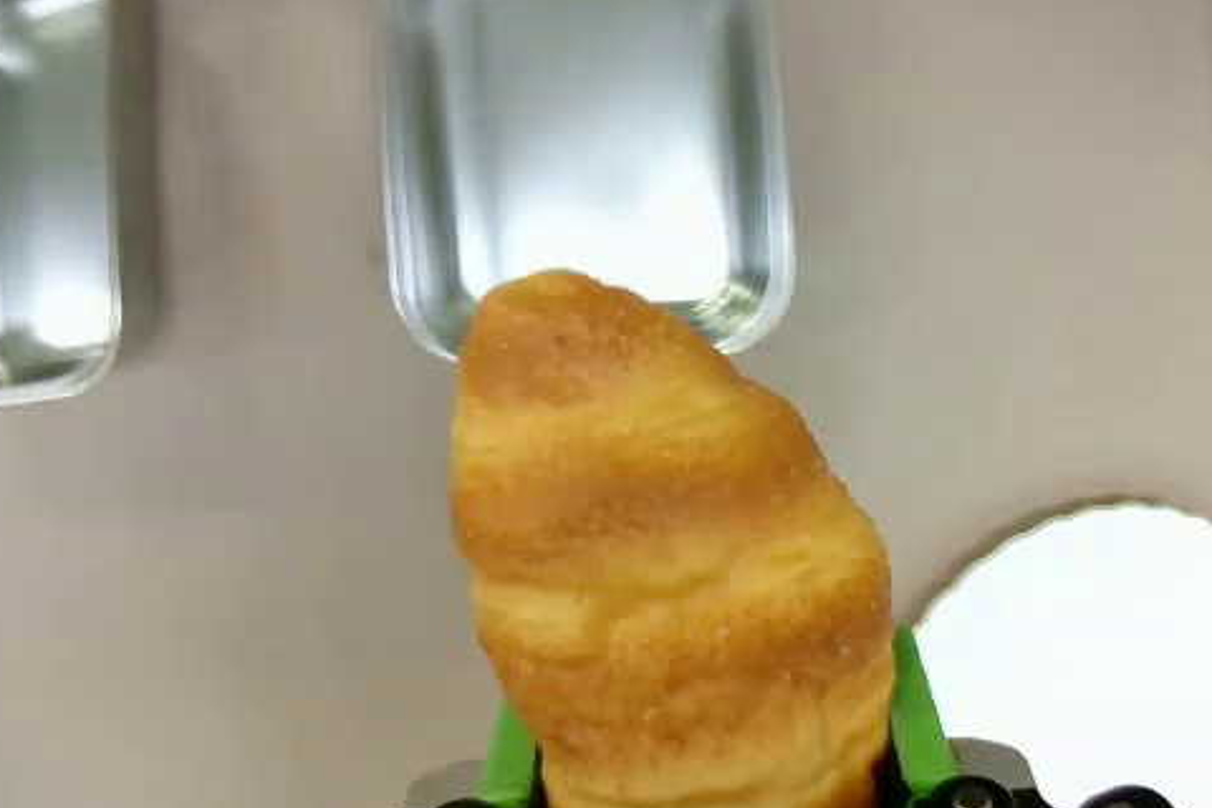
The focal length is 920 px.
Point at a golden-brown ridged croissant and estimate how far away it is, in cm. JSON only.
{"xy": [680, 582], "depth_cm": 11.1}
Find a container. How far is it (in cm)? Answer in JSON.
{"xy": [579, 109], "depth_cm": 33.6}
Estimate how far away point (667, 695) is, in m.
0.11
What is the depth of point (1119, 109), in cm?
33.6
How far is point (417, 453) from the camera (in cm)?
36.0
